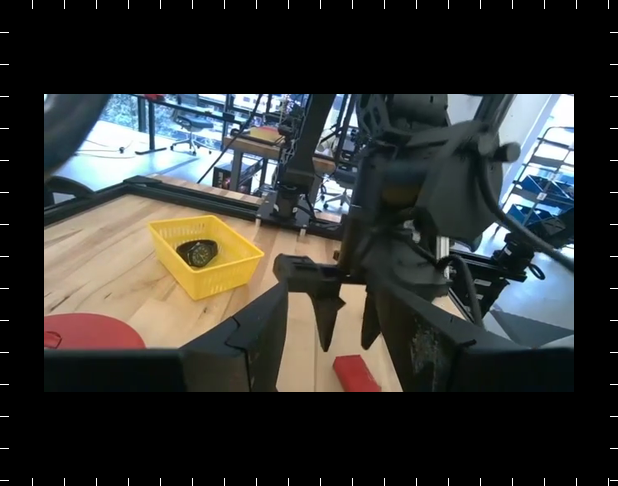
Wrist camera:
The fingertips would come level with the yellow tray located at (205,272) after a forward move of 20.6 cm.
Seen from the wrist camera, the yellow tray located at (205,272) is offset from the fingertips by 14.2 cm to the left.
